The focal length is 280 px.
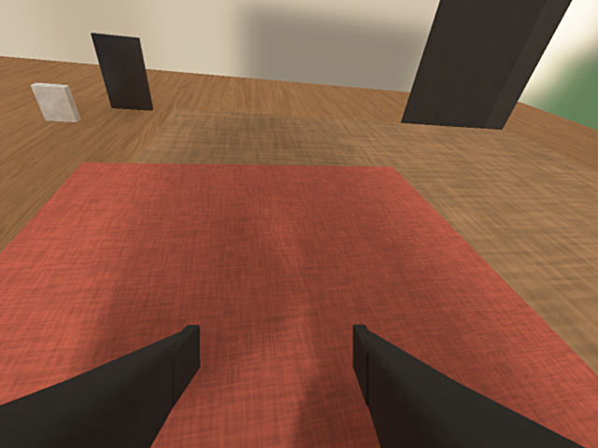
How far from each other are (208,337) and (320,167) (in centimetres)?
20.0

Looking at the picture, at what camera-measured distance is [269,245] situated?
184mm

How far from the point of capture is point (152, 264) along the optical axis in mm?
161

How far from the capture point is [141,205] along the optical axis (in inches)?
8.02

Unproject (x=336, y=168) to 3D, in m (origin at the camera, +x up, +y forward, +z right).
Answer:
(0.057, 0.288, 0.038)

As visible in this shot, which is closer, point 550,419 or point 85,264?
point 550,419

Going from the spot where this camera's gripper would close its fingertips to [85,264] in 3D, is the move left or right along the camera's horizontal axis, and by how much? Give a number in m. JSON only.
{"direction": "left", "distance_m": 0.108}

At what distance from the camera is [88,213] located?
0.626ft

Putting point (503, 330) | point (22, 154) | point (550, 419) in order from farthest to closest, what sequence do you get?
point (22, 154)
point (503, 330)
point (550, 419)

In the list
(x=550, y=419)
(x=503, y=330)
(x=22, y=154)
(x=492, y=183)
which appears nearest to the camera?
(x=550, y=419)

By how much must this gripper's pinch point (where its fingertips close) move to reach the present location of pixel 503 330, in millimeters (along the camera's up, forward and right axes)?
(-7, 34, 118)

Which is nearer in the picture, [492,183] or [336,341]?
[336,341]

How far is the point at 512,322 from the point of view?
0.156m

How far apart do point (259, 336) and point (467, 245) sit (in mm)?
165

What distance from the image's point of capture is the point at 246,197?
8.94 inches

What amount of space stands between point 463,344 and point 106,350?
0.544ft

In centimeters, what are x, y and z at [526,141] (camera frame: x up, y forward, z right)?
(12.8, 44.0, 35.4)

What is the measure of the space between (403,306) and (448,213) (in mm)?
124

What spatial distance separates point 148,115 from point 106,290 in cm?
270.2

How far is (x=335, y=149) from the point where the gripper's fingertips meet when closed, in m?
0.257

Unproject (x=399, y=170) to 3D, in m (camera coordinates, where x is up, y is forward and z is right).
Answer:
(0.057, 0.302, 0.107)

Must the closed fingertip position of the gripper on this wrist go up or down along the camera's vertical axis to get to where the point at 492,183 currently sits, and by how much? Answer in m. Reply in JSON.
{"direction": "up", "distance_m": 0.094}

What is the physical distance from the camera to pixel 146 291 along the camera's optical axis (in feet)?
0.480

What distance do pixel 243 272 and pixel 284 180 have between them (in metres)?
0.116

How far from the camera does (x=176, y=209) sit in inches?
8.05

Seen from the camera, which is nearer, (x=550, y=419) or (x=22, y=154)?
(x=550, y=419)

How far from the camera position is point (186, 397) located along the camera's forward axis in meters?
0.110
